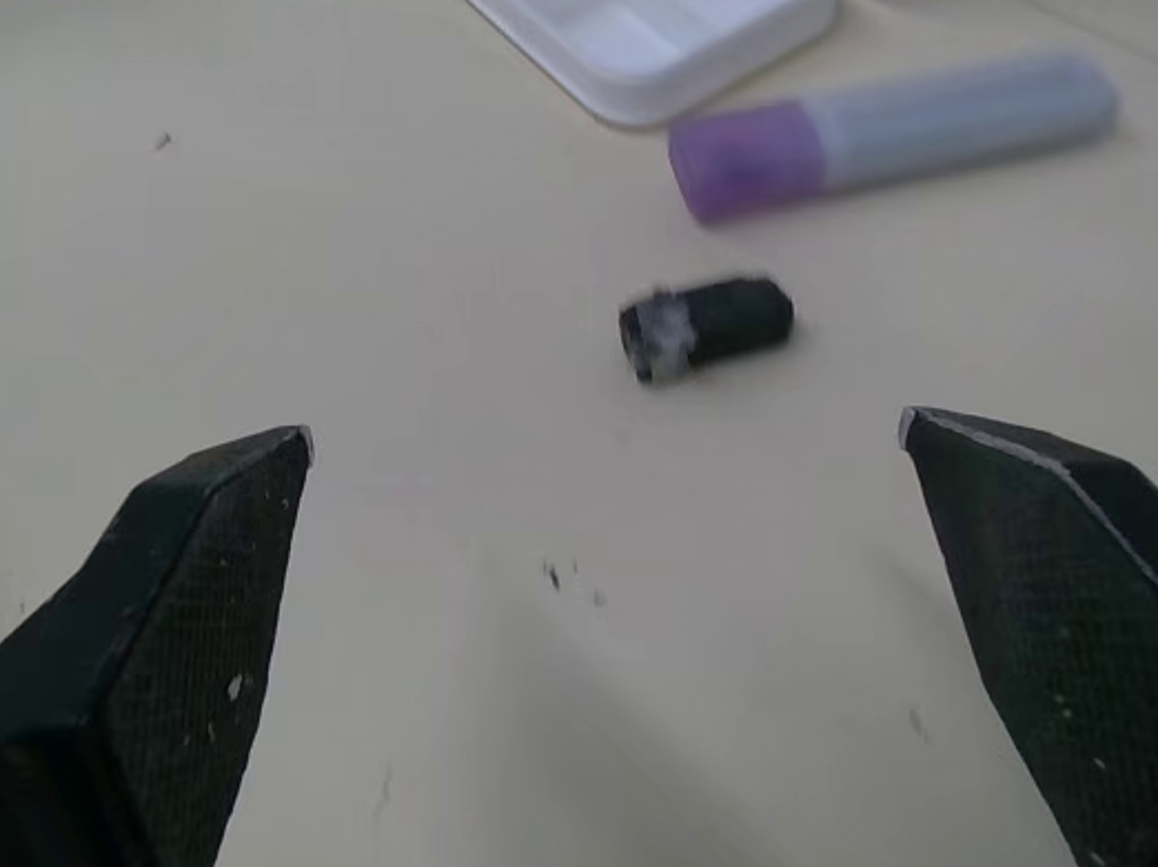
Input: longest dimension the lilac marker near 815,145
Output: 11.3 cm
